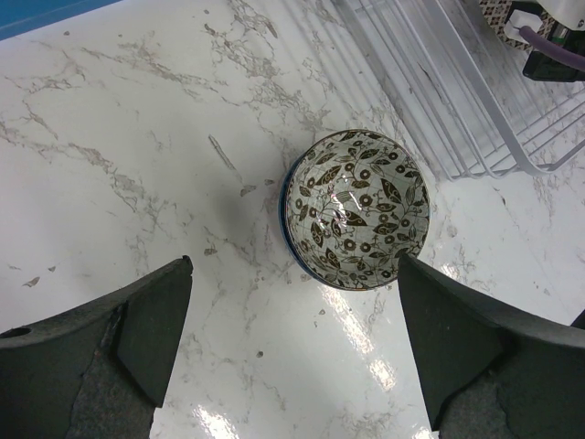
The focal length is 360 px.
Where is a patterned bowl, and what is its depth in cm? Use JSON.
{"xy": [354, 200], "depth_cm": 30.7}
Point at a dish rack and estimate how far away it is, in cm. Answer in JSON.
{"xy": [480, 121], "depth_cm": 40.4}
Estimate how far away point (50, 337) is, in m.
0.071
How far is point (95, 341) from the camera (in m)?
0.080
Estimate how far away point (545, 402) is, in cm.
6.3
